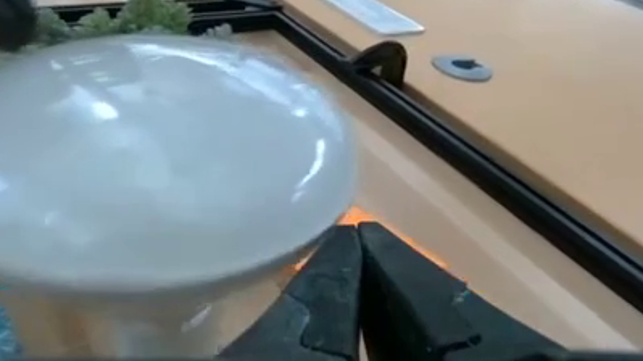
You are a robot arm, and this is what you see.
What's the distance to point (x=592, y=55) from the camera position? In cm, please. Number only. 74.3
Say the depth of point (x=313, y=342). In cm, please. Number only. 6.2
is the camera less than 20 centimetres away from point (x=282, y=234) Yes
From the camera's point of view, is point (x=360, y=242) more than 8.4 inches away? No
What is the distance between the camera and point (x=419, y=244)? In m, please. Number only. 0.353
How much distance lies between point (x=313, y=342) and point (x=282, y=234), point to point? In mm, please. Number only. 39
